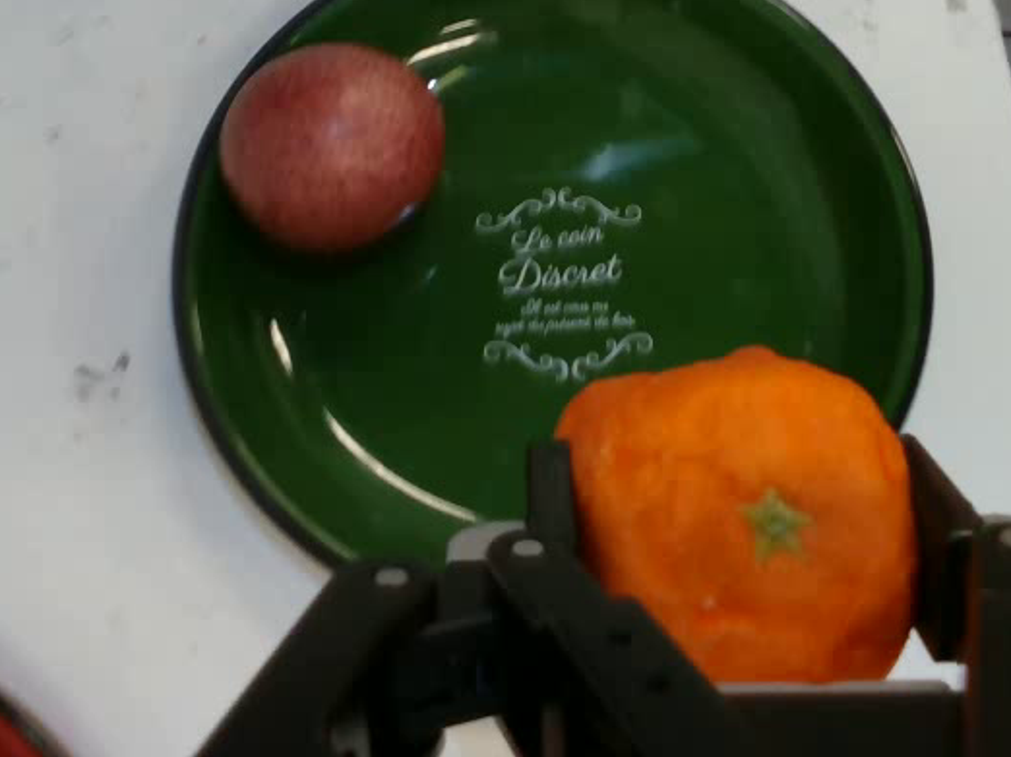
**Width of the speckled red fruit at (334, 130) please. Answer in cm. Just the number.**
6.5

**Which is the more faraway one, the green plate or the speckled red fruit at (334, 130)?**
green plate

